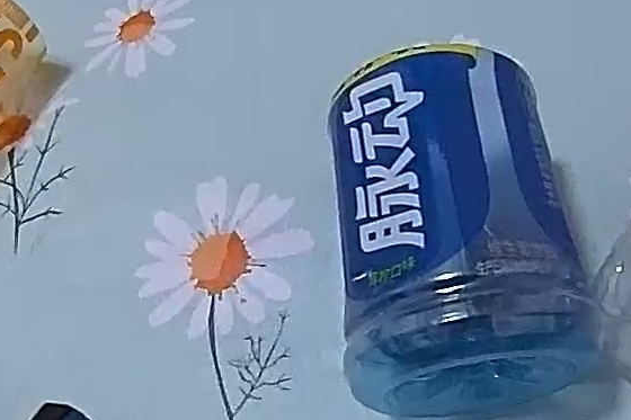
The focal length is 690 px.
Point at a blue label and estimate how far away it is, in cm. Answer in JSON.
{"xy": [441, 158], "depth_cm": 16.6}
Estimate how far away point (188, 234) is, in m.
0.241
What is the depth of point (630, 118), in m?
0.238
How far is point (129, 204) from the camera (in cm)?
25.1
